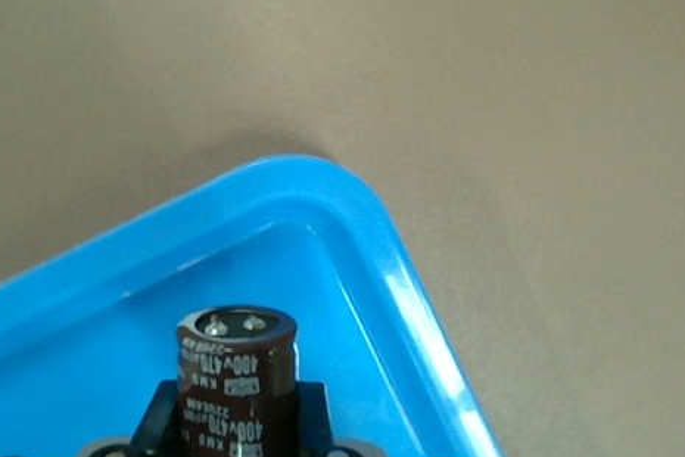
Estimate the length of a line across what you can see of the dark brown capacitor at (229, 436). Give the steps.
Physical size ≈ 2.8 cm
Edges: (181, 438), (296, 434)
Size in the image = √((296 - 181)² + (438 - 434)²) = 115 px
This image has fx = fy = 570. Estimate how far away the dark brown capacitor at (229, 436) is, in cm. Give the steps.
Depth = focal length · physical size / size in the image = 570 · 2.8 / 115 = 13.9 cm
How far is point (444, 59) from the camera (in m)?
0.212
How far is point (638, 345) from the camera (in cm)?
21.9
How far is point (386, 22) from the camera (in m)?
0.212
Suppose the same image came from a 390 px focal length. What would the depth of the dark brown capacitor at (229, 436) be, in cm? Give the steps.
Depth = focal length · physical size / size in the image = 390 · 2.8 / 115 = 9.5 cm
